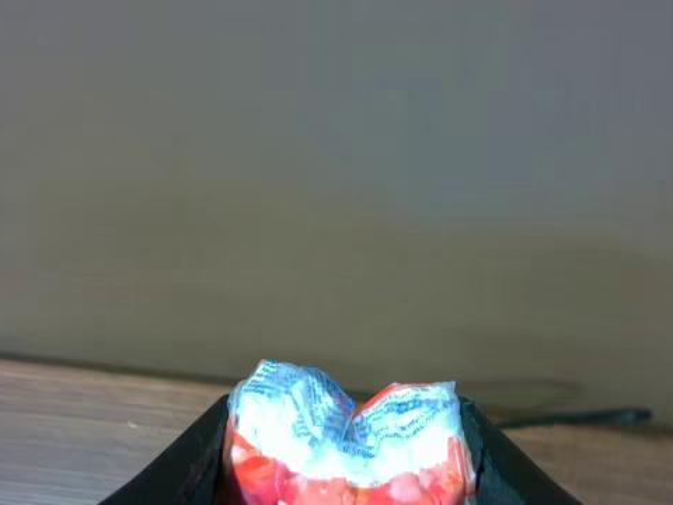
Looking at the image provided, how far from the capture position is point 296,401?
80 millimetres

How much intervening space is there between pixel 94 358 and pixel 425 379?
0.23 metres

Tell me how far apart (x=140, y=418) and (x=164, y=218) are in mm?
145

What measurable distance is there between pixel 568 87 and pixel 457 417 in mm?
133

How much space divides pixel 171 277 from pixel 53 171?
0.08 meters

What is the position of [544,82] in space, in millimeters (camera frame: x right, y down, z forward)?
(74, -61, 159)

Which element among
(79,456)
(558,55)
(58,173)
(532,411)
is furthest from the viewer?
(532,411)

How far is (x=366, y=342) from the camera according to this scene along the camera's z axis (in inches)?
11.02

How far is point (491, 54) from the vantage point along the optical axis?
155 mm

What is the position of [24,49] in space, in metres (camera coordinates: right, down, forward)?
(-0.121, -0.078, 0.177)

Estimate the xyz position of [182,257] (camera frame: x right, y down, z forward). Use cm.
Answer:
(-8.3, 0.3, 24.9)

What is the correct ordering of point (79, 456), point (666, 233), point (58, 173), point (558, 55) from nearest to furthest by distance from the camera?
1. point (558, 55)
2. point (666, 233)
3. point (58, 173)
4. point (79, 456)

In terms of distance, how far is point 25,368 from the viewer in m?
0.32

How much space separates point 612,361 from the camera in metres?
0.26

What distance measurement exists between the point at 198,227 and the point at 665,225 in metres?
0.22

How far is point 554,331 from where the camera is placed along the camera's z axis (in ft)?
0.82

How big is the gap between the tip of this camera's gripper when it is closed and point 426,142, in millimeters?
122

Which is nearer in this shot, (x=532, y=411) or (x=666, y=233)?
(x=666, y=233)

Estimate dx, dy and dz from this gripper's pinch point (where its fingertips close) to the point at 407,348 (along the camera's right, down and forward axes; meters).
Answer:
(0.041, 0.025, 0.184)

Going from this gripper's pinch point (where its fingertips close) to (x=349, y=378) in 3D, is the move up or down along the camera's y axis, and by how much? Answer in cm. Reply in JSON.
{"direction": "down", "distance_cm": 5.1}

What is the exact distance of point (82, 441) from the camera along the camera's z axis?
11.16 inches

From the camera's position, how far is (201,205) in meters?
0.22

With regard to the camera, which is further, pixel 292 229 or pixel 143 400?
pixel 143 400

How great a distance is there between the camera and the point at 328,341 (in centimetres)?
28.4

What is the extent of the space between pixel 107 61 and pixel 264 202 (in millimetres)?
84

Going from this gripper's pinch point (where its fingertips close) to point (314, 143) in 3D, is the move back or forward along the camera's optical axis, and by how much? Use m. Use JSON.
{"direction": "forward", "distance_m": 0.094}

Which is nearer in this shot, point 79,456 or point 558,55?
point 558,55
